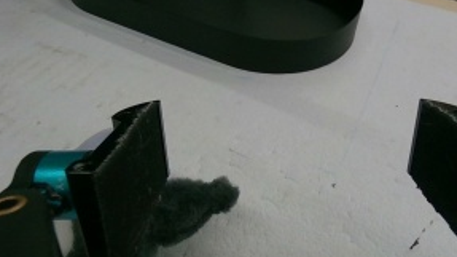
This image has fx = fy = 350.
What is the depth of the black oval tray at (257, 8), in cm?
31.2
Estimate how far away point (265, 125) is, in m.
0.228
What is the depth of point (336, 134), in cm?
22.5
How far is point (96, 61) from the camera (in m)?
0.266
